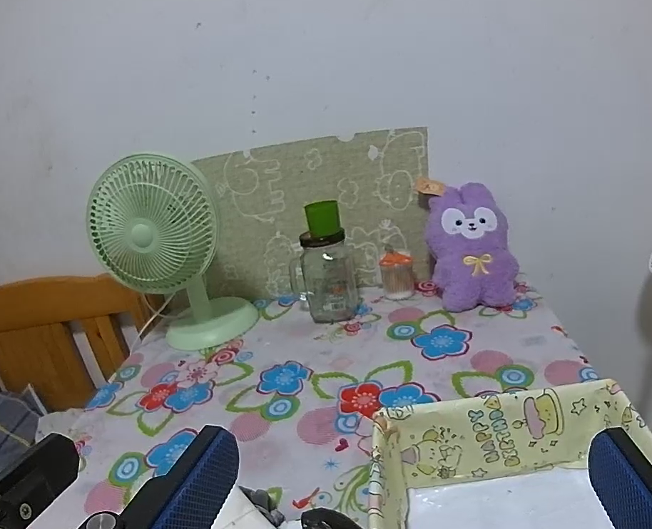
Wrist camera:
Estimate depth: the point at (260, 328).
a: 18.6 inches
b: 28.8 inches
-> b
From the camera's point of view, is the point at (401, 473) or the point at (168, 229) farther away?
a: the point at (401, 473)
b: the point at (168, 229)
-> b
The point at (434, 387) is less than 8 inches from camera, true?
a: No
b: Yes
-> a
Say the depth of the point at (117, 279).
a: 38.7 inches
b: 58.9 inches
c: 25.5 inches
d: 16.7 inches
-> c
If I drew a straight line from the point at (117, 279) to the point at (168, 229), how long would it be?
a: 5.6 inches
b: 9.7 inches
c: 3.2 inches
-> a
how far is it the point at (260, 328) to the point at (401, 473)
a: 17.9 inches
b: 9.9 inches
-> a
